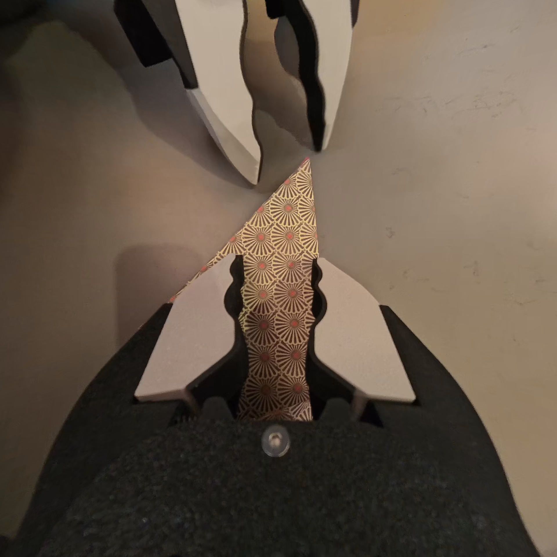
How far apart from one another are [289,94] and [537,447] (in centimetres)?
26.9

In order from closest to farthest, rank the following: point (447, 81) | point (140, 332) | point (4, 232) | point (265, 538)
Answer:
point (265, 538), point (140, 332), point (4, 232), point (447, 81)

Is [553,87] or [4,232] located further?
[553,87]

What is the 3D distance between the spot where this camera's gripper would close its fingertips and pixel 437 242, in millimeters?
106

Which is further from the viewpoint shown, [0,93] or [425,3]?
[425,3]

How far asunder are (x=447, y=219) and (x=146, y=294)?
19.8cm

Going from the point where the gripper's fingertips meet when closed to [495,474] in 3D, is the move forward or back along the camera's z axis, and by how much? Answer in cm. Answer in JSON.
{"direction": "back", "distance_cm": 9.5}

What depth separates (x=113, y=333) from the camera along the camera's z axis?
135 millimetres

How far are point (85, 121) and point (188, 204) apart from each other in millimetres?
94

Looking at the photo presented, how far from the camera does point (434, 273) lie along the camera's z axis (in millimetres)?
149

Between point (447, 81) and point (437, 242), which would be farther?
point (447, 81)

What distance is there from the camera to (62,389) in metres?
0.13

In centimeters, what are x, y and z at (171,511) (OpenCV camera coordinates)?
(-1.8, 4.0, 4.0)

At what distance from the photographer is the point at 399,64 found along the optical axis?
0.18 m

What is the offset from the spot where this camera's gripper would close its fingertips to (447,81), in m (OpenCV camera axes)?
(0.127, -0.137, 0.032)

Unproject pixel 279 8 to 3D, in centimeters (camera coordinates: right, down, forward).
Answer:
(0.1, -13.9, 12.0)

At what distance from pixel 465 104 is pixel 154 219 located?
23.6 cm

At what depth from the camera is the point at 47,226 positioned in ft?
0.47

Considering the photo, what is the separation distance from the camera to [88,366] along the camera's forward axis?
0.13 meters

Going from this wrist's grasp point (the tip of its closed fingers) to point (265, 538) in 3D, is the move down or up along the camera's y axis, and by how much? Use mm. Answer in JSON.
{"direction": "down", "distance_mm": 52}

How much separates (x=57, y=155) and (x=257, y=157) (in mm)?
137

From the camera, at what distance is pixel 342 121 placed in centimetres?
16.6

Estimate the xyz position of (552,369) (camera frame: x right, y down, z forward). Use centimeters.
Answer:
(16.4, 5.5, 14.0)

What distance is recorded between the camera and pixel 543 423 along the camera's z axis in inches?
5.28

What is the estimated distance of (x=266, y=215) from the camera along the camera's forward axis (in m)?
0.15

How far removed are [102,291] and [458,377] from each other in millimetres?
217

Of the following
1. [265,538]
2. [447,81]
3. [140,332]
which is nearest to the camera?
[265,538]
